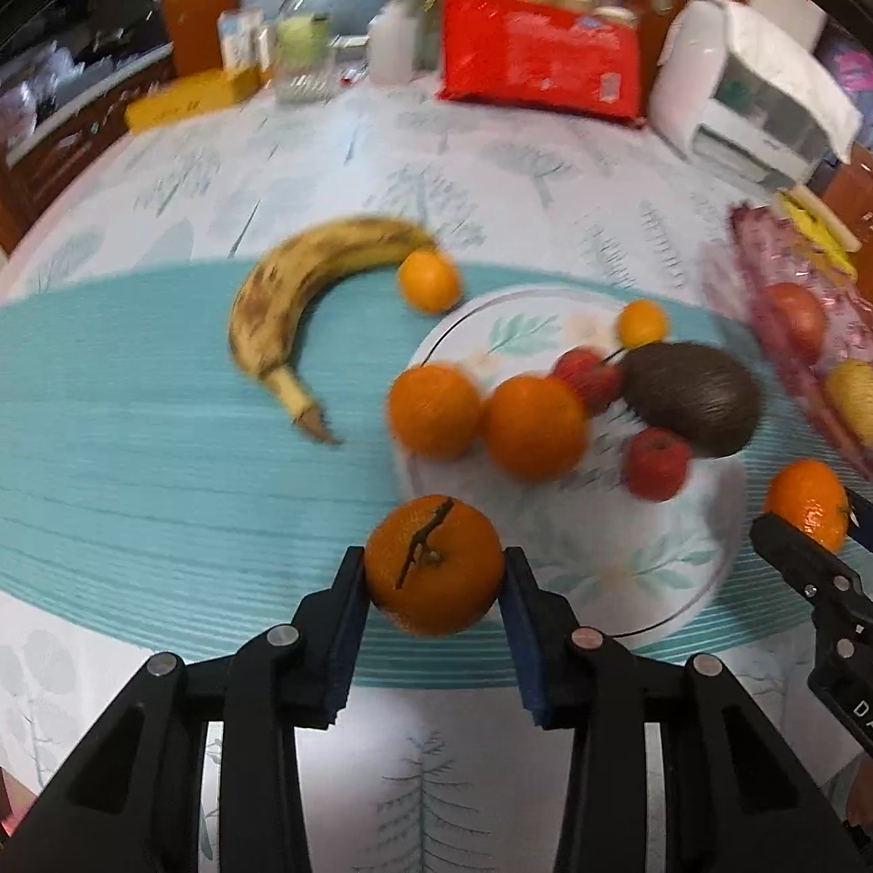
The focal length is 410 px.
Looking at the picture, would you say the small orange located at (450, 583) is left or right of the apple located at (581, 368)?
Left.
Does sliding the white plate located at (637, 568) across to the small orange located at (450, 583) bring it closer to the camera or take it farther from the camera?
Closer.
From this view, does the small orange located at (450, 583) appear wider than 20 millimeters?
Yes.
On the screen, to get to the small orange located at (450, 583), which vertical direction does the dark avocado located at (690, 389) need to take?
Down.
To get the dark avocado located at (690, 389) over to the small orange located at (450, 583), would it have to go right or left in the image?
Left.
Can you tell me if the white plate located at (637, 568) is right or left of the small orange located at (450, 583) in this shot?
Right.
